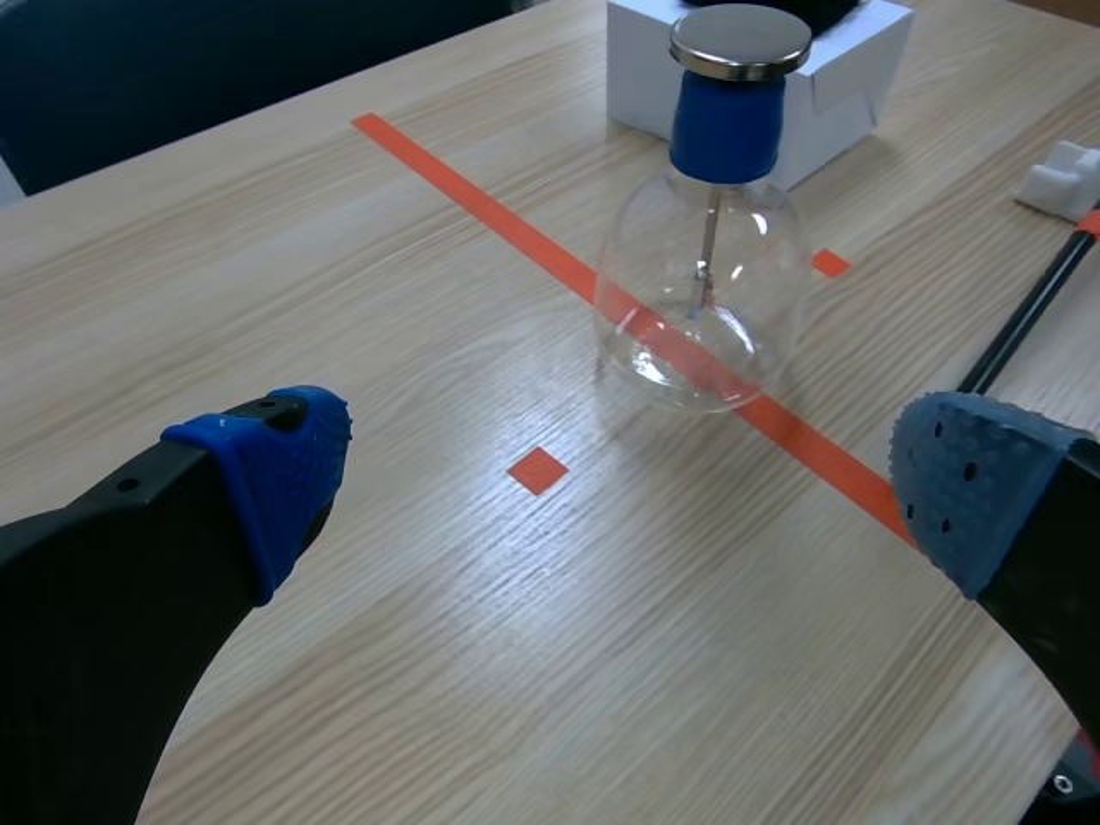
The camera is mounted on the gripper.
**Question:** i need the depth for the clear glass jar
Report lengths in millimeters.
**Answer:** about 262 mm

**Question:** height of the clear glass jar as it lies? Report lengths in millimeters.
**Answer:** about 101 mm

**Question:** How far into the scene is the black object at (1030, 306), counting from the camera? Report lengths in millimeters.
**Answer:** about 330 mm

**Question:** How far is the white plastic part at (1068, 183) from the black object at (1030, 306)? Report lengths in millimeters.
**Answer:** about 123 mm

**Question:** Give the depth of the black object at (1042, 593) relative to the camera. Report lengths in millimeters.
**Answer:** about 82 mm

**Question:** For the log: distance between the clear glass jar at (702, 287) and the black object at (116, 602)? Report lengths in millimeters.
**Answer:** about 230 mm

